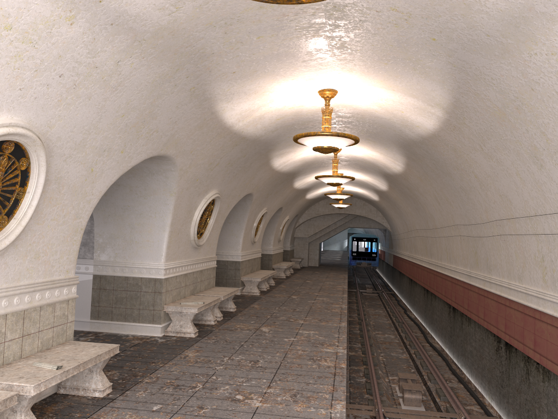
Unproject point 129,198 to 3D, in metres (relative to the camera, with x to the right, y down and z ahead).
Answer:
(-2.52, -0.18, 8.13)

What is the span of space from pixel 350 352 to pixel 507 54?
9.12 m

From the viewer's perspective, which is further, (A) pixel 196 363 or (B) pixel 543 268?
(A) pixel 196 363

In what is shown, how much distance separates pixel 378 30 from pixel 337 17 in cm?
48

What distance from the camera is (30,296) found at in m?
4.79

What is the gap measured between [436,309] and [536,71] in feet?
35.7

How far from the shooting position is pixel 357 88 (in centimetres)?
709

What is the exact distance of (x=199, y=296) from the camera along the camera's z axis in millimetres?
9639

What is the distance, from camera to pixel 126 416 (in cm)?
465

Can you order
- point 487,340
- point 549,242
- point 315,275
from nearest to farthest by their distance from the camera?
point 549,242, point 487,340, point 315,275

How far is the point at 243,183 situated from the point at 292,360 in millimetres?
5309

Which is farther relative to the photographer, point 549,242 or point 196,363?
point 196,363

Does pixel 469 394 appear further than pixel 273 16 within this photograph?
Yes

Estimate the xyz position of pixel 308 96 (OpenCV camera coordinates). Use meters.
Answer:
(0.47, -1.77, 7.60)

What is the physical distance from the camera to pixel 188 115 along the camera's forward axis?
6.40m

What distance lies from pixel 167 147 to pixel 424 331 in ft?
37.4

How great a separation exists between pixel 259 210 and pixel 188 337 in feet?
23.9

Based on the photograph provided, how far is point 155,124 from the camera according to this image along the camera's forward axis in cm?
590

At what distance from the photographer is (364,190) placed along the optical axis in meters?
20.7

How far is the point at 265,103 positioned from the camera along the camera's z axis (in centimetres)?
749

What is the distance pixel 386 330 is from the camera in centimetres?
1554

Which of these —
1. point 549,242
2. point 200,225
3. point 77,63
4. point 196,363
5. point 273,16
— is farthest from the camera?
point 200,225

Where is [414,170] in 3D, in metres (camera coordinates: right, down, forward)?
(3.09, -0.89, 11.03)
